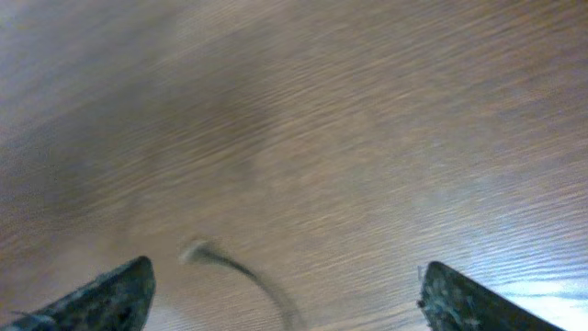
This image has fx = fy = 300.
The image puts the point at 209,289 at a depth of 24.4 cm.
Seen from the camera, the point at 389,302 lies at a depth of 21.6 cm.
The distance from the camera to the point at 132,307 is 8.2 cm.
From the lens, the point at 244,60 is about 24.6 cm away.
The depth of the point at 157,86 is 26.1 cm.
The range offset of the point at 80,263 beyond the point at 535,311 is 7.2 cm.
